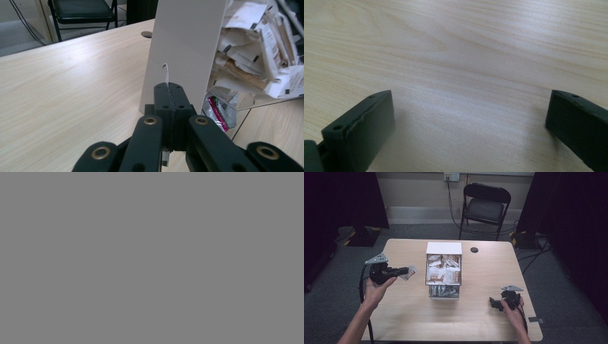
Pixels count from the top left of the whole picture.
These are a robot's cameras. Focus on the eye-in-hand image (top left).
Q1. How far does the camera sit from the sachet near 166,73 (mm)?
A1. Roughly 210 millimetres from the viewpoint.

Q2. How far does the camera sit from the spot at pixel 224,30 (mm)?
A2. Roughly 146 millimetres from the viewpoint.

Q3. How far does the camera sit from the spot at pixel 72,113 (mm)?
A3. Roughly 276 millimetres from the viewpoint.

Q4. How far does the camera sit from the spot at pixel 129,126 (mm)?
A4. Roughly 280 millimetres from the viewpoint.

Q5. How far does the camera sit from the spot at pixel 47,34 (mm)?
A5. Roughly 1353 millimetres from the viewpoint.

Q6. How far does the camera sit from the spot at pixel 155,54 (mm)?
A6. Roughly 210 millimetres from the viewpoint.

